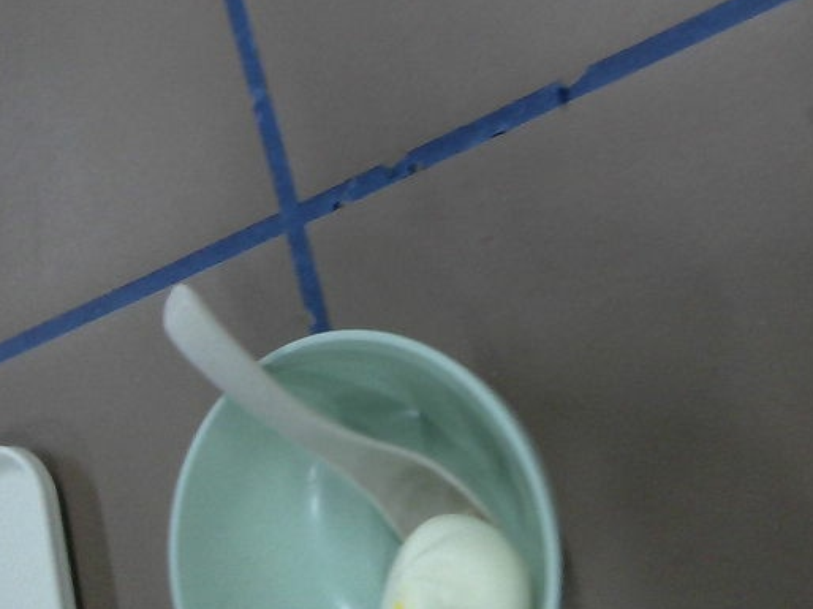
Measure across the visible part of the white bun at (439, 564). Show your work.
Actual size ~ 4.5 cm
Edge pixels: (393, 564), (524, 564)
Size in the image = 524 - 393 = 131 px
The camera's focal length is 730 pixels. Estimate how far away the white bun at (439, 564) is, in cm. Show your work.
Distance from the camera = focal length * actual size / size in the image = 730 * 4.5 / 131 = 25.1 cm
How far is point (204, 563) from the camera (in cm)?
25.8
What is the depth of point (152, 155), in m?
0.354
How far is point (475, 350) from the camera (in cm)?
28.2
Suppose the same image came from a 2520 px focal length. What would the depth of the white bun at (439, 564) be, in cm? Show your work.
Distance from the camera = focal length * actual size / size in the image = 2520 * 4.5 / 131 = 86.6 cm
